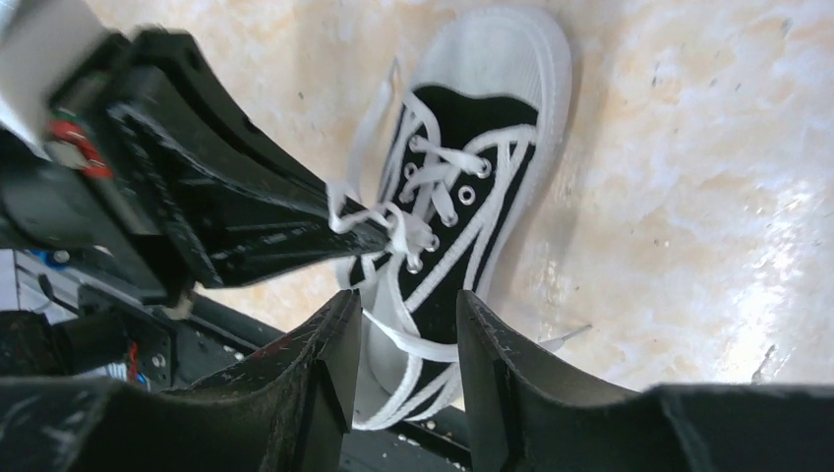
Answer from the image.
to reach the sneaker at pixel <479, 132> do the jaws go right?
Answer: yes
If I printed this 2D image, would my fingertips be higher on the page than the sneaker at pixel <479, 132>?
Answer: no
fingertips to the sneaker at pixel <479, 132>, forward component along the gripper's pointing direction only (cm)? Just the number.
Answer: 10
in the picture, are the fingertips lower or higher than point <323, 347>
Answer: higher
